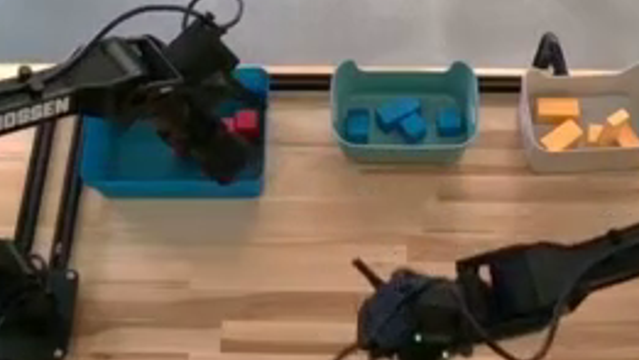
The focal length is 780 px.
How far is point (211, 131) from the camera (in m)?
0.968
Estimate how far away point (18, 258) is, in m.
0.907
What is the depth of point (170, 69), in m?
0.831
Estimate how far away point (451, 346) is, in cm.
78.5
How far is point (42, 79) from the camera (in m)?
0.753
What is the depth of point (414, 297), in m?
0.708
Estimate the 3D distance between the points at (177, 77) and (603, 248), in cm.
47.0
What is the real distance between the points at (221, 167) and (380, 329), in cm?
29.8
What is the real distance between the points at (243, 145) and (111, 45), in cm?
20.7
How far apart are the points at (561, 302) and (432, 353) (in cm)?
16.2
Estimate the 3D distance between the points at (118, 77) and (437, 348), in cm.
42.1
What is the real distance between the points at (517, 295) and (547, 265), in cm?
3.7
